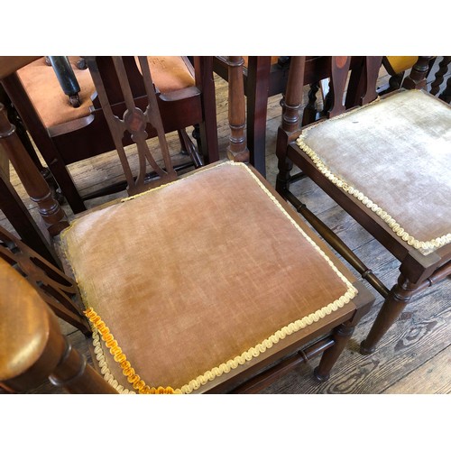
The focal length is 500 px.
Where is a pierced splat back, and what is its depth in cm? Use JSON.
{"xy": [133, 121], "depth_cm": 89.4}
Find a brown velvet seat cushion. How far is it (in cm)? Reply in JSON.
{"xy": [199, 276], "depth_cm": 82.6}
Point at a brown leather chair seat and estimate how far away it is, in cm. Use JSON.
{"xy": [59, 101], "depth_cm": 109.6}
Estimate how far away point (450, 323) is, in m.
1.20
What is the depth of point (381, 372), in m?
1.13
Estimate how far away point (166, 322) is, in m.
0.78
